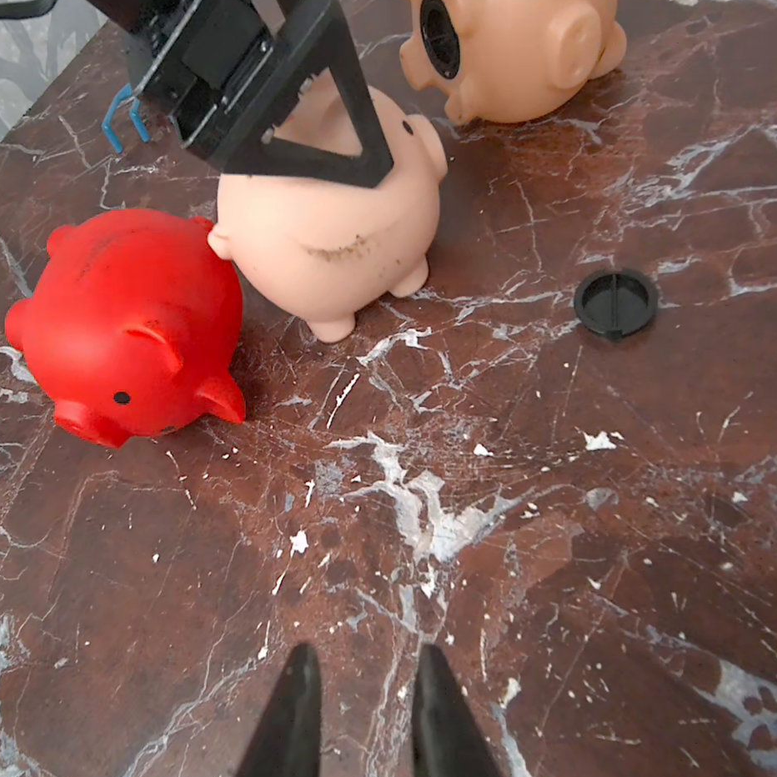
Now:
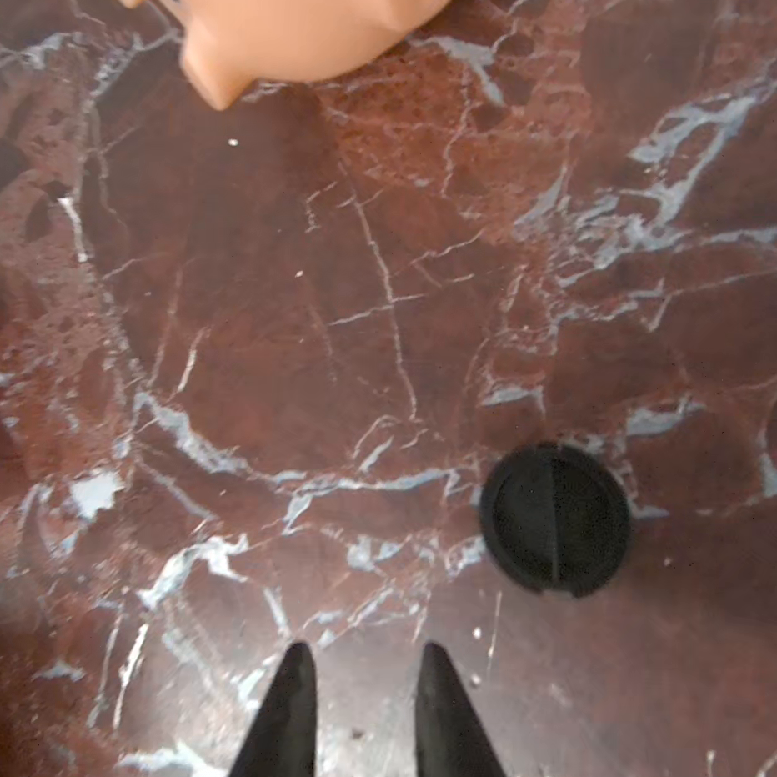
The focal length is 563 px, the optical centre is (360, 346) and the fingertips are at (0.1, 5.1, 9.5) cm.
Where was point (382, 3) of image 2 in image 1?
[555, 70]
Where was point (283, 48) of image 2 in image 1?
[504, 92]
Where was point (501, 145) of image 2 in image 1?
[599, 159]
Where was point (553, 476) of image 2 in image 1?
[617, 282]
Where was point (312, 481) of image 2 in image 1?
[475, 300]
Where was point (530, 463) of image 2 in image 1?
[604, 280]
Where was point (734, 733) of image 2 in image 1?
[712, 402]
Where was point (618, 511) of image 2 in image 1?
[652, 303]
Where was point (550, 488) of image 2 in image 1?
[614, 292]
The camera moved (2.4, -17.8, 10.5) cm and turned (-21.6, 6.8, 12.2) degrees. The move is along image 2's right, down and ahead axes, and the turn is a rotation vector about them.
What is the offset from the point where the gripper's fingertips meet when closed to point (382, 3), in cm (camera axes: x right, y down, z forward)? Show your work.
Match in image 1: (555, 70)
Lens distortion: small, but non-square pixels can throw off triangulation
Depth: about 12.2 cm
Right of the camera: about 0.5 cm
Down from the camera: about -6.9 cm
From the fingertips = (right, down, depth) - fingertips = (0.5, -6.9, 12.2) - (0.1, 5.1, 9.5) = (0.4, -12.0, 2.7) cm
Between the fingers? no
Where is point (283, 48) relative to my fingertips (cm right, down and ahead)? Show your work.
Match in image 1: (504, 92)
Lens distortion: small, but non-square pixels can throw off triangulation
Depth: about 13.7 cm
Right of the camera: about -1.9 cm
Down from the camera: about -6.8 cm
From the fingertips = (right, down, depth) - fingertips = (-1.9, -6.8, 13.7) - (0.1, 5.1, 9.5) = (-2.0, -11.9, 4.2) cm
Between the fingers? no
